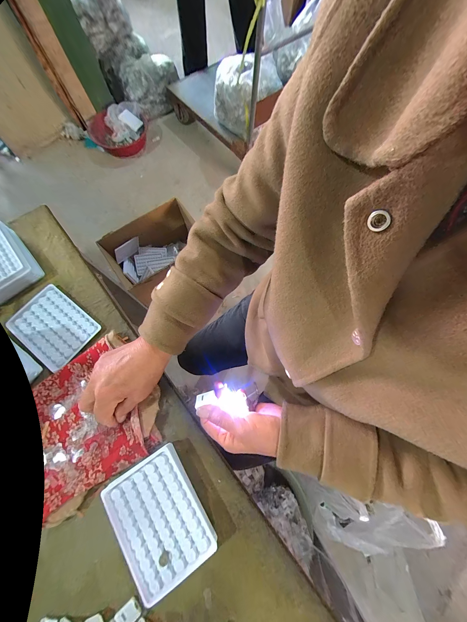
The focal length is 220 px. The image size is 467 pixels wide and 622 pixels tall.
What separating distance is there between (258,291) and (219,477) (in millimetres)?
352

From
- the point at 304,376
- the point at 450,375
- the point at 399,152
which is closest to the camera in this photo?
the point at 399,152

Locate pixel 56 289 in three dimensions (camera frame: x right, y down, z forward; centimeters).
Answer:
(-30.4, -3.8, 37.1)

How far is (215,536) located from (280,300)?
0.979 feet

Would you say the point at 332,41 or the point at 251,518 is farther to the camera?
the point at 251,518

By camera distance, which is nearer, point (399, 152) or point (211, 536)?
point (399, 152)

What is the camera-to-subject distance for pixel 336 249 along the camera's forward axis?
18.2 cm

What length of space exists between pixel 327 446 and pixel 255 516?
0.494 ft

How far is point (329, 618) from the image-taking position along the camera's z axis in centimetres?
26.0

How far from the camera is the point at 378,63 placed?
0.388 feet

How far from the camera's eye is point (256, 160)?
21.7cm

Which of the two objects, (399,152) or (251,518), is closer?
(399,152)

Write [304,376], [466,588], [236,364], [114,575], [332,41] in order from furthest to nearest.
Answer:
[466,588] → [236,364] → [114,575] → [304,376] → [332,41]

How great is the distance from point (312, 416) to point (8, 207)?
1.870 meters

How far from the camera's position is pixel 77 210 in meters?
1.265

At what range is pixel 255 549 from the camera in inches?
10.98

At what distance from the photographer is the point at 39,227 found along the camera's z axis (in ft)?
1.335

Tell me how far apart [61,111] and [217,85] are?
0.888 m

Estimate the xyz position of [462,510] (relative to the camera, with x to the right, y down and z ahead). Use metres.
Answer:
(0.216, 0.188, 0.205)

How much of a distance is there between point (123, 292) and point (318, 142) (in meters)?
0.637

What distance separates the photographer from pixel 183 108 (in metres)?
1.409

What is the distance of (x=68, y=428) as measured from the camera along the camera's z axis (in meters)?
0.302

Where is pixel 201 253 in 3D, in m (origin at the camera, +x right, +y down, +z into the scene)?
(-0.042, -0.078, 0.289)
